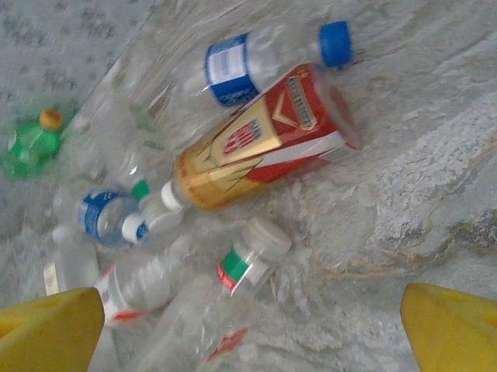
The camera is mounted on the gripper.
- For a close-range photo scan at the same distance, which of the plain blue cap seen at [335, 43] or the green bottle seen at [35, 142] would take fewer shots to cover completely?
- The plain blue cap.
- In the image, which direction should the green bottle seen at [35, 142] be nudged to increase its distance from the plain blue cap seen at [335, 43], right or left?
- Left.
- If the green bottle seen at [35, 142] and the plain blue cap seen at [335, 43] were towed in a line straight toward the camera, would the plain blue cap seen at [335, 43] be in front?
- Yes.
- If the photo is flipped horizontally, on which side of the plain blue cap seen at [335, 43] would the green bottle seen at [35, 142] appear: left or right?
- Right.
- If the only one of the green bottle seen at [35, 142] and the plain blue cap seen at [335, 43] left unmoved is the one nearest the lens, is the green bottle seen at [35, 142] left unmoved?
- No.
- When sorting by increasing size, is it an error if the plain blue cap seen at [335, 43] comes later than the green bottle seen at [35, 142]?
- Yes.
